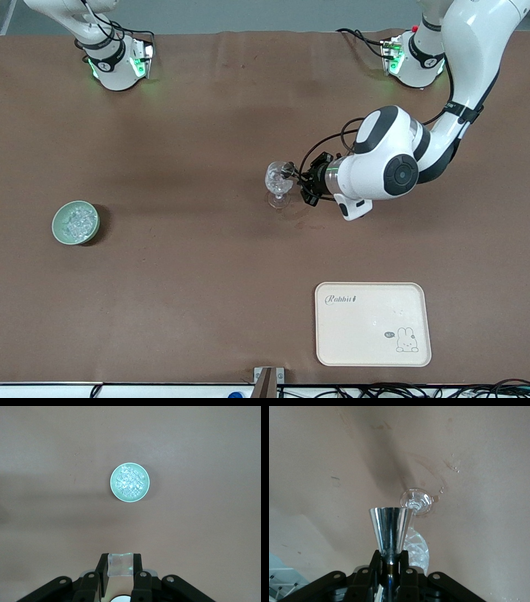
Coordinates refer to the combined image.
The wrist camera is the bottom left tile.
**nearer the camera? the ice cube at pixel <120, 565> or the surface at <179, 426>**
the ice cube at pixel <120, 565>

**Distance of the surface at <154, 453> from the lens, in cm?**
56.5 cm

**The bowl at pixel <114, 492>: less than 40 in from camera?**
yes

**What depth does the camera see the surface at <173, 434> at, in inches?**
21.7 in

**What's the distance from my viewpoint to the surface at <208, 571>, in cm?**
67.0 cm

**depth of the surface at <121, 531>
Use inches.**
24.8 in

